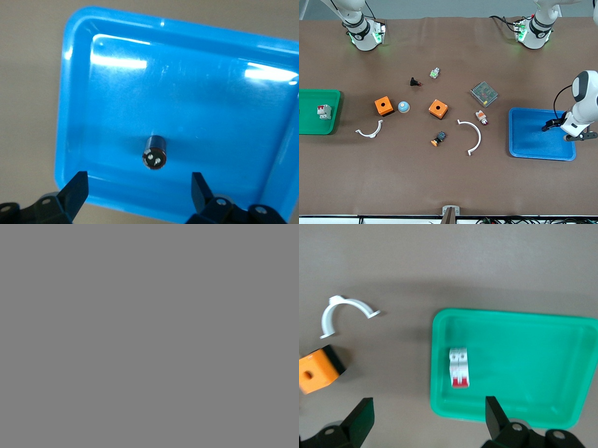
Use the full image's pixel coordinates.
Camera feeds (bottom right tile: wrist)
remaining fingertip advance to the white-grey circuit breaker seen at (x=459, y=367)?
20.3cm
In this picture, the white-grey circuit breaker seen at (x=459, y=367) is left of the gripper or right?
right
